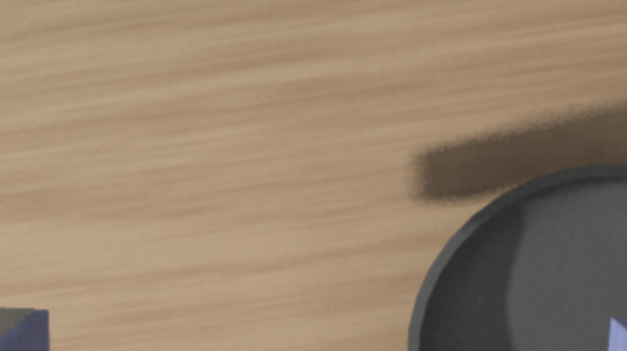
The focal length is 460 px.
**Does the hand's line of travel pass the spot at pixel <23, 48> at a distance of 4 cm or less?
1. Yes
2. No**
2.

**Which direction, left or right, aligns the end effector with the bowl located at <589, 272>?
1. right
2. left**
1.

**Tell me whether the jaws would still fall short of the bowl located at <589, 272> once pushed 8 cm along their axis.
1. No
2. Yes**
1.

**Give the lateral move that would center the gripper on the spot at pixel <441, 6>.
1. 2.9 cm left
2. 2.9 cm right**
2.

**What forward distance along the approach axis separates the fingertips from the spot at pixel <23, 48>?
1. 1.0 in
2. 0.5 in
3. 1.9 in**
3.

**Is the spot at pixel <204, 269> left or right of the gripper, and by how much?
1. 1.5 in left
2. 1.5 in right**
1.

